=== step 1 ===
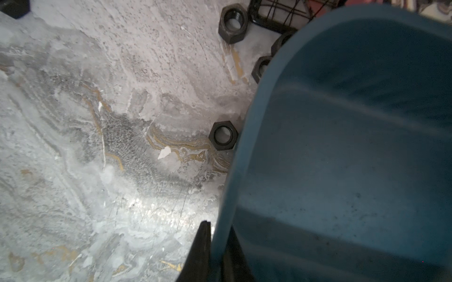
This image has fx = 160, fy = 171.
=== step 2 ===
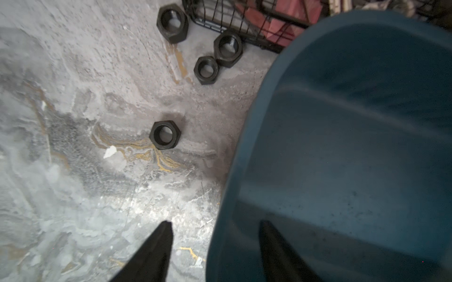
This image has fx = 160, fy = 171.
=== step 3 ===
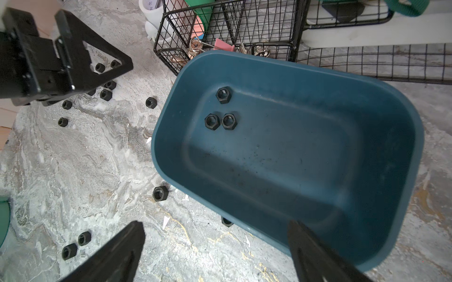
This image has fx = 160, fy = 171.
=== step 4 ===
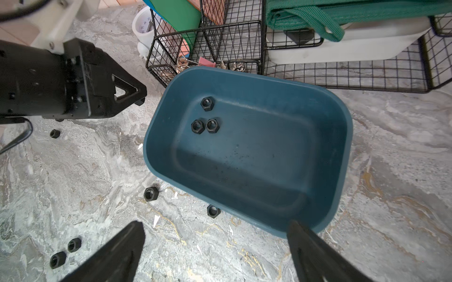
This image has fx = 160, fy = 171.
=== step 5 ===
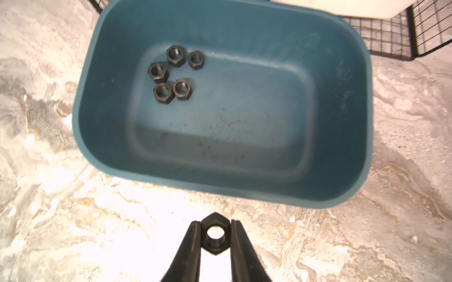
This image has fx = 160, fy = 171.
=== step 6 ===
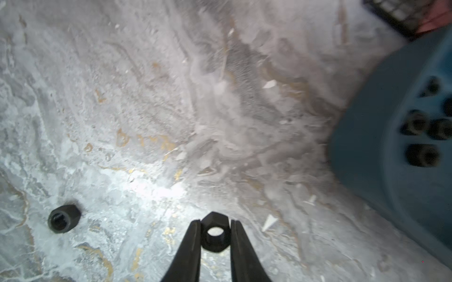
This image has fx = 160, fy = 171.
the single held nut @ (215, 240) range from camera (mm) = 86
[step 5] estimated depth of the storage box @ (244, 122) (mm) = 197
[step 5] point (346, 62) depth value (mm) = 163
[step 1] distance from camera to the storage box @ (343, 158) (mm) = 133
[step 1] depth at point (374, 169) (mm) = 137
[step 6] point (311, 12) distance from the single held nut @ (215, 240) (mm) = 211
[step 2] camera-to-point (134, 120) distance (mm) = 132
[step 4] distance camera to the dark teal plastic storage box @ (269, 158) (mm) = 243
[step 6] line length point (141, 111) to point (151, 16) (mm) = 86
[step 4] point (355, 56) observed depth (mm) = 222
